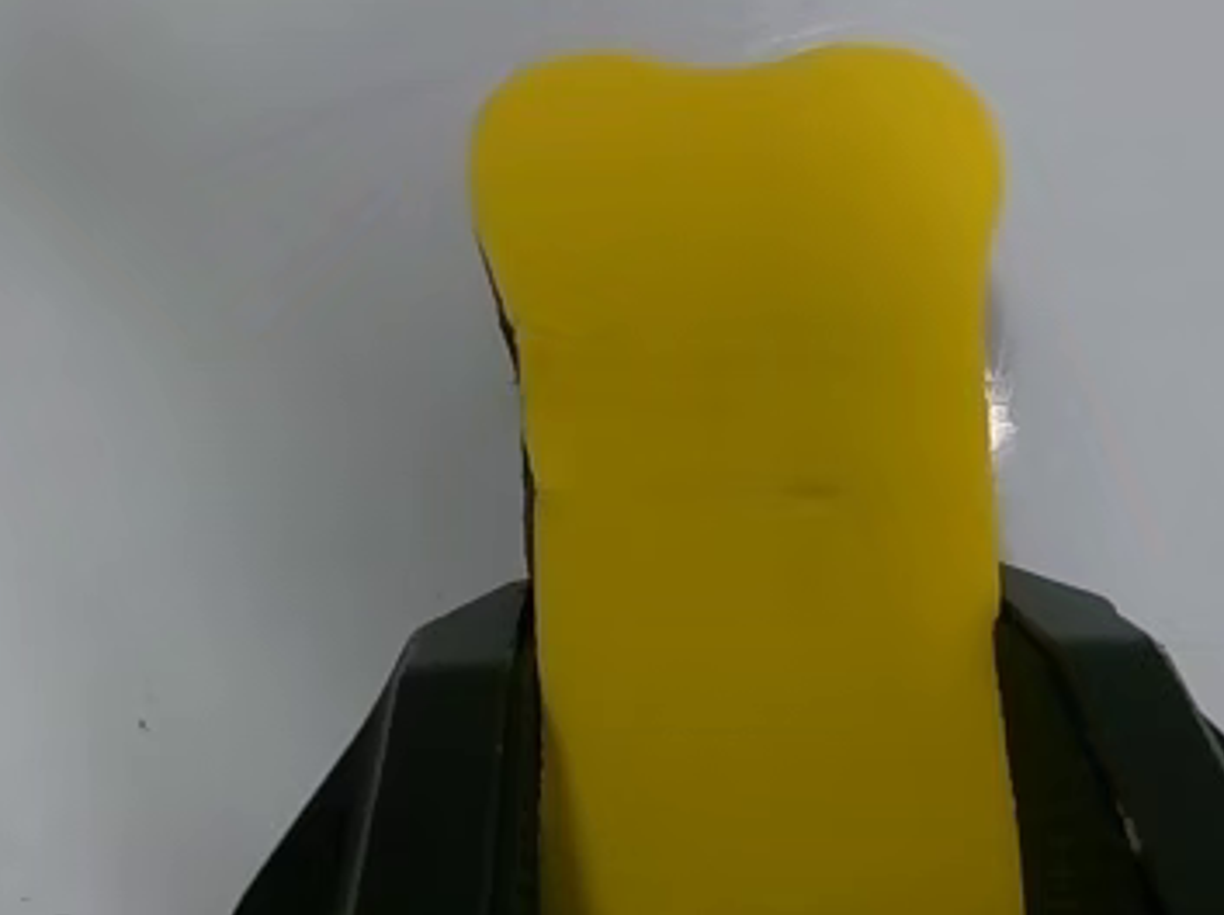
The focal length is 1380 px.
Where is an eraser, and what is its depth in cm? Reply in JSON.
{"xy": [754, 542], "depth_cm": 8.5}
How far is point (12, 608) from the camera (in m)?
0.117
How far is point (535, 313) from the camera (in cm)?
8.9
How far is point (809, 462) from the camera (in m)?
0.086
